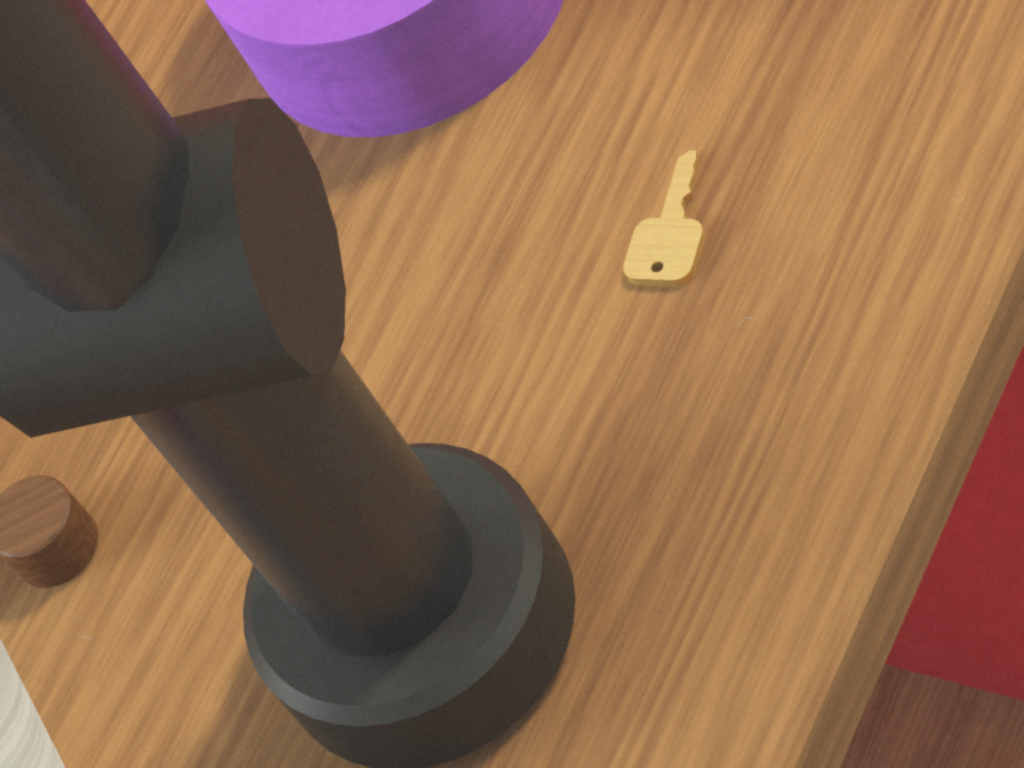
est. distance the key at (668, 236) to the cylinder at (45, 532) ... 0.204 metres
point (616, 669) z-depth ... 0.896 metres
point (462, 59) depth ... 1.012 metres
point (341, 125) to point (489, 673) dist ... 0.231 metres
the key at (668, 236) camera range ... 0.967 metres
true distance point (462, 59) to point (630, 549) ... 0.182 metres
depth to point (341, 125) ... 1.035 metres
